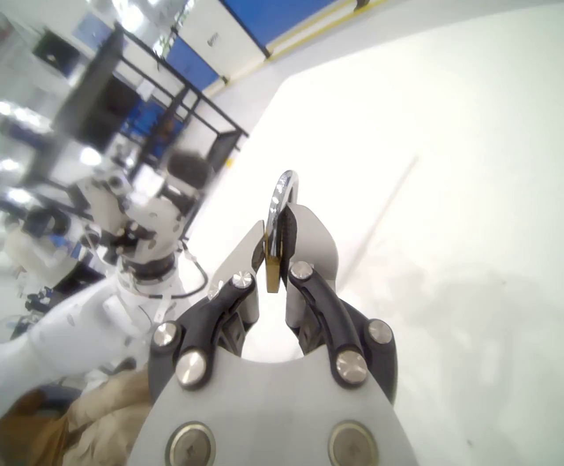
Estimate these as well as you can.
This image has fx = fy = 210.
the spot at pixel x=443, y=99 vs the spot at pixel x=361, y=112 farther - The spot at pixel x=361, y=112
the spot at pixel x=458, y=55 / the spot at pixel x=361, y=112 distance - 0.130 metres
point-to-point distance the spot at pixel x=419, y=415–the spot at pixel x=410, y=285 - 0.101 metres
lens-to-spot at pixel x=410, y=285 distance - 0.192 metres
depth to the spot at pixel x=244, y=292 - 0.080 metres
